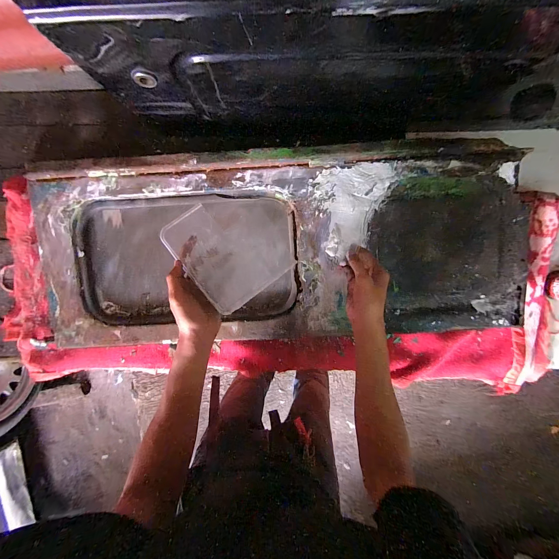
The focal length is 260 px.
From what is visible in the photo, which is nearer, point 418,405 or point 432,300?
point 432,300

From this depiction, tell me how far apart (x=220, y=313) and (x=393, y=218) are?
0.393 meters

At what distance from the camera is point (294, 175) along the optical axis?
52.5 cm

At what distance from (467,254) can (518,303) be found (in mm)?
141

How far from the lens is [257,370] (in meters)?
0.644

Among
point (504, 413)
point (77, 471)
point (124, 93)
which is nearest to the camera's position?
point (124, 93)

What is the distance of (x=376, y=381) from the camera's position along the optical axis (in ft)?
1.379

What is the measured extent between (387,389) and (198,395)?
29.5 centimetres

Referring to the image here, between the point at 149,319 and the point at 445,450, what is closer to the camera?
the point at 149,319

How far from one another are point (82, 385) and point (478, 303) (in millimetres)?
1777

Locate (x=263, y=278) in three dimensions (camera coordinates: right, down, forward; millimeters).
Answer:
(-26, -2, 443)

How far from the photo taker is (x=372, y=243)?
0.546m

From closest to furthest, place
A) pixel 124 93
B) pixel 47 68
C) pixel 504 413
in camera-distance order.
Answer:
pixel 124 93 → pixel 47 68 → pixel 504 413

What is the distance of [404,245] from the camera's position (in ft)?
1.799

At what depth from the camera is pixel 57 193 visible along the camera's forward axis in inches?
20.68

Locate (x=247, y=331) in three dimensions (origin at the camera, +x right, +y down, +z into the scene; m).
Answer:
(-0.068, 0.110, 0.563)

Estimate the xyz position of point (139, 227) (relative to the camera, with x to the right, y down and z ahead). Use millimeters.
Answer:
(-295, -109, 557)

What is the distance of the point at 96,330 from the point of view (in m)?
0.560

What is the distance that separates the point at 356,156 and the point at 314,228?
0.527ft

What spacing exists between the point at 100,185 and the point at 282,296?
0.429 metres

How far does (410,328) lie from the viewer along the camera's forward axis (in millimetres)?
558

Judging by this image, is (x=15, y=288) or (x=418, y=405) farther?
(x=418, y=405)

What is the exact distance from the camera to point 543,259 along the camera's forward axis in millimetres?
558
